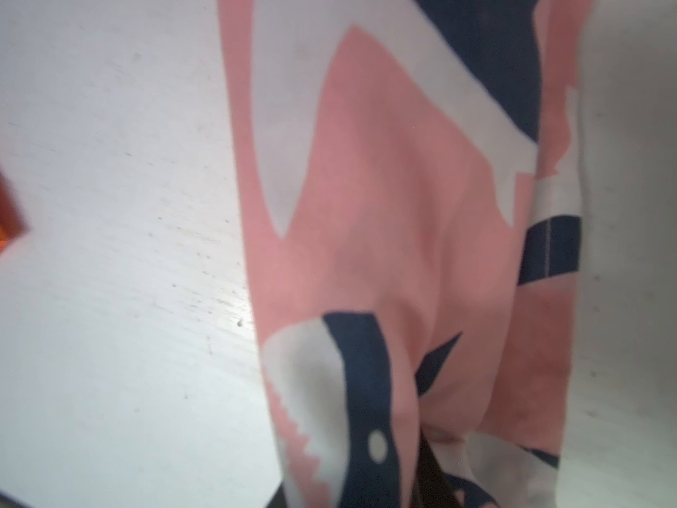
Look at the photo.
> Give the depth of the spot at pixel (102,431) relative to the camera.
15.3 cm
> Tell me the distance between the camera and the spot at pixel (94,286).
14.4 cm
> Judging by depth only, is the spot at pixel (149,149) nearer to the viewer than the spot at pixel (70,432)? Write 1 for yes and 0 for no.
1
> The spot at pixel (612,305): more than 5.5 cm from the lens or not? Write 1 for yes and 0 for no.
1
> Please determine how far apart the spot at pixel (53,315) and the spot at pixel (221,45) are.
14.5 cm
